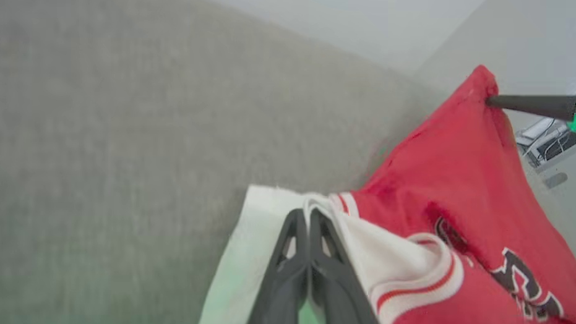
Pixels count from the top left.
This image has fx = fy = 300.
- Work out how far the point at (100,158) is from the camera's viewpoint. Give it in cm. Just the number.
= 14.7
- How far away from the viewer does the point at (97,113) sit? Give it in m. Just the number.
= 0.160
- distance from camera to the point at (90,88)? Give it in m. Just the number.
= 0.168
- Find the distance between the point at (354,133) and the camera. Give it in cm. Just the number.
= 26.1
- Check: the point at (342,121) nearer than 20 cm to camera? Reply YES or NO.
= NO.
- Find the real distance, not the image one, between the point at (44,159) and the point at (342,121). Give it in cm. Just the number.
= 20.1
